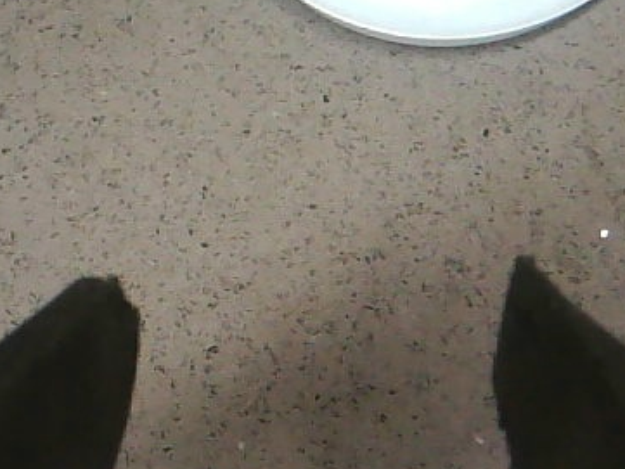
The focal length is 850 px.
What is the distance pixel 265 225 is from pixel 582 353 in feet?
0.719

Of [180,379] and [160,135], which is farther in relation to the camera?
[160,135]

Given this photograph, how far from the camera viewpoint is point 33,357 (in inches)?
3.65

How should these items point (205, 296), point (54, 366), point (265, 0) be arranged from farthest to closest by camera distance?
point (265, 0)
point (205, 296)
point (54, 366)

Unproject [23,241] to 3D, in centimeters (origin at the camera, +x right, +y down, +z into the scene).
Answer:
(-10.6, 0.2, 31.6)

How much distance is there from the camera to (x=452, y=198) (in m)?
0.307

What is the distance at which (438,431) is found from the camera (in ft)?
0.928

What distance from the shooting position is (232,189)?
0.315 metres

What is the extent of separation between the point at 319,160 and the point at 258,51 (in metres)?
0.054

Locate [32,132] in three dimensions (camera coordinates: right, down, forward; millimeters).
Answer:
(-109, -40, 330)

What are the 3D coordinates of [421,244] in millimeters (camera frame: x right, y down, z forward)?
(39, 4, 302)

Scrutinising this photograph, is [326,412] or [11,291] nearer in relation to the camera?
[326,412]

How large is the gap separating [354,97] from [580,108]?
8.5 centimetres

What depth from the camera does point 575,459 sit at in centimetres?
9.7

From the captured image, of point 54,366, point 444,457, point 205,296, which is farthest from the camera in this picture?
point 205,296

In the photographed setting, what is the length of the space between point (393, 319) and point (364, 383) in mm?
24

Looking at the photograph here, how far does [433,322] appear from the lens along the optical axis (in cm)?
29.4

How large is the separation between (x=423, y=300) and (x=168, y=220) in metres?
0.097

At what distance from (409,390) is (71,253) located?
0.130 meters

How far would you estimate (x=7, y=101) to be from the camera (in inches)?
13.21

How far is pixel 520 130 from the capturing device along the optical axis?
31.3 centimetres

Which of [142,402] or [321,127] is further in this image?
[321,127]

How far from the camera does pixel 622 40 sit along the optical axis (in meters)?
0.320
